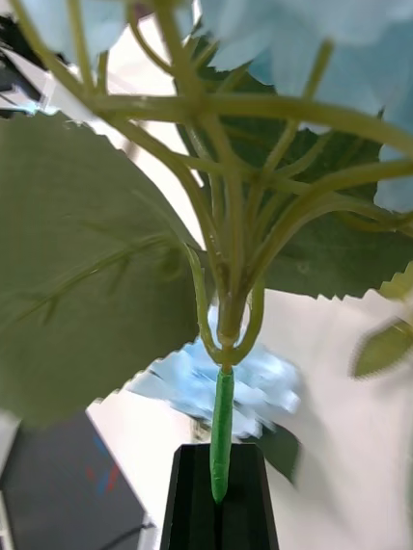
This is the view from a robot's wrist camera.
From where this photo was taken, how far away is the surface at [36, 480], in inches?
Depth: 94.0 inches.
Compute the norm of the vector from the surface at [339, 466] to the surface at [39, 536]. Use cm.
I get 257.3 centimeters.
